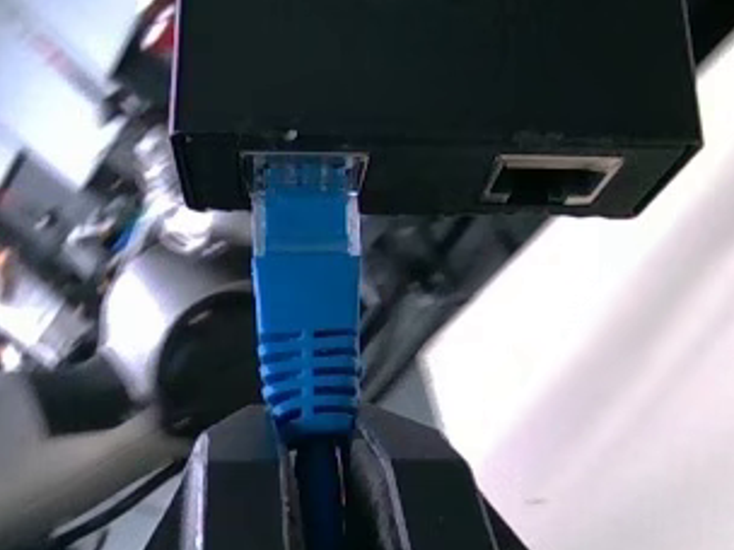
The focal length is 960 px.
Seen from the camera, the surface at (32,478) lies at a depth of 30.6 centimeters.
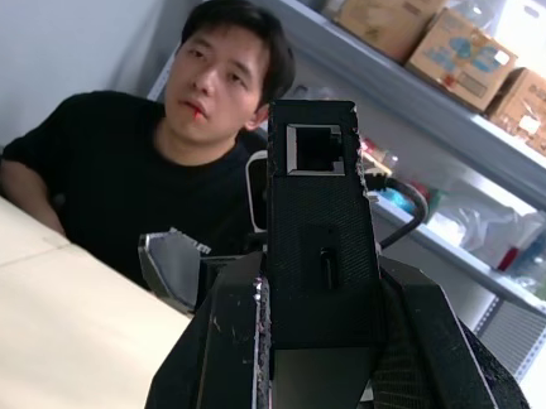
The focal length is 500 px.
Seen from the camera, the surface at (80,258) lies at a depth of 73.9 centimeters.
